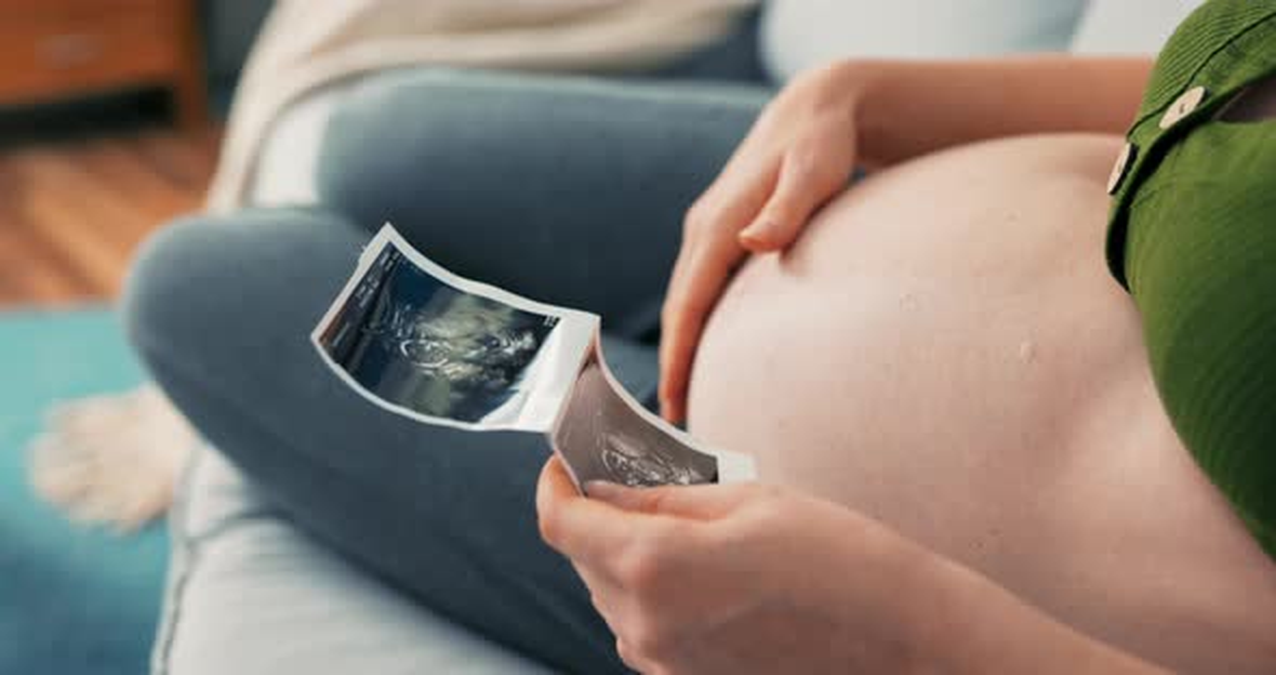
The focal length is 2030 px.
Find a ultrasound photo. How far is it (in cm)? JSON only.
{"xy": [498, 368], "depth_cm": 75.9}
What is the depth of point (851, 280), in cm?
88.4
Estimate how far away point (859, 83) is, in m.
0.977
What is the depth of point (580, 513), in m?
0.714
